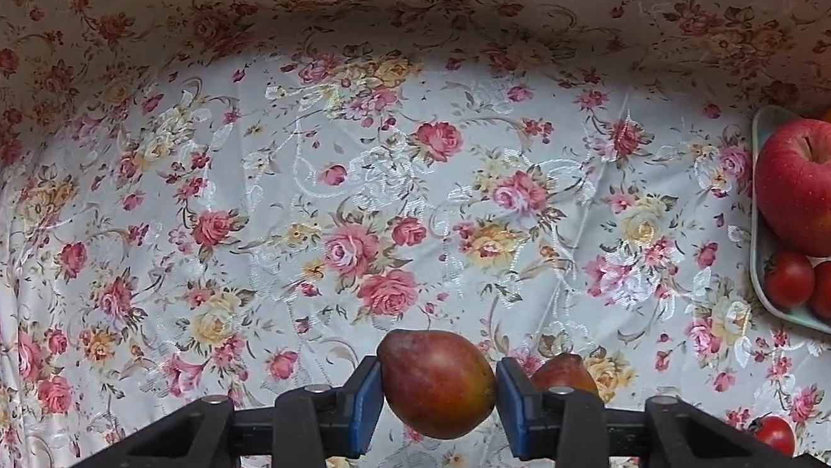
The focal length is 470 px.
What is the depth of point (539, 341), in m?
0.225
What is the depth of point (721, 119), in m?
0.257
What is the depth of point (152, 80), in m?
0.268
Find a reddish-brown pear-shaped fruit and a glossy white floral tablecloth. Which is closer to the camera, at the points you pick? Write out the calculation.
Reddish-brown pear-shaped fruit: at (438, 384), depth ≈ 12.6 cm
Glossy white floral tablecloth: at (313, 200), depth ≈ 24.3 cm
Depths: 12.6 < 24.3
Closer to the camera: reddish-brown pear-shaped fruit
